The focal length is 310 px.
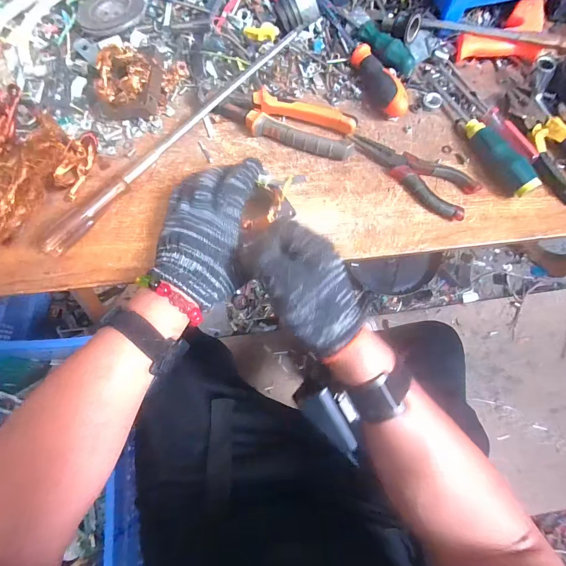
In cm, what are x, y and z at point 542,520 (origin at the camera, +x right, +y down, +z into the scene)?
(78.0, 71.5, 95.0)

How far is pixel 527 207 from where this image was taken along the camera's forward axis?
1.210 feet

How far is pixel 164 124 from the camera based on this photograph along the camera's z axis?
0.395 m

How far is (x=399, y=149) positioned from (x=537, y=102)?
0.598ft

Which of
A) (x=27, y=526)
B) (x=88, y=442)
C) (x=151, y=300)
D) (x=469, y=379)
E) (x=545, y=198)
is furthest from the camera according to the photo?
(x=469, y=379)

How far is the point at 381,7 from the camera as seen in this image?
0.438 m

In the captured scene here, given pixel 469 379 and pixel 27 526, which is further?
pixel 469 379

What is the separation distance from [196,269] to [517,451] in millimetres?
1199

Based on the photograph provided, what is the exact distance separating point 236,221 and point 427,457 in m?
0.261

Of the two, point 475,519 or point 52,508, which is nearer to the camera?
point 52,508

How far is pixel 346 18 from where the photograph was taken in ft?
1.384

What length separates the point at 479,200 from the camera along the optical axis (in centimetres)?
37.1

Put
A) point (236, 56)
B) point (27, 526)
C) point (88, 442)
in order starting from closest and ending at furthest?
point (27, 526) → point (88, 442) → point (236, 56)

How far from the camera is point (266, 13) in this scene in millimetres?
434

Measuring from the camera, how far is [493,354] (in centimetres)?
107.6

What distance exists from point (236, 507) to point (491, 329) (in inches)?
41.84

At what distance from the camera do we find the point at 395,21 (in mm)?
398

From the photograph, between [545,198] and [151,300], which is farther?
[545,198]

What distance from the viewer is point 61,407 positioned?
0.754ft

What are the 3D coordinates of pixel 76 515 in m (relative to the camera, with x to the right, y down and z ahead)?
(-0.151, 0.170, 0.226)

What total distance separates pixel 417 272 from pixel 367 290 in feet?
0.612

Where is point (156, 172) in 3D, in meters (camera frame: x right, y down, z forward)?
(-0.154, -0.135, 0.379)

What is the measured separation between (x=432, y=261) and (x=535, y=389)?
538mm
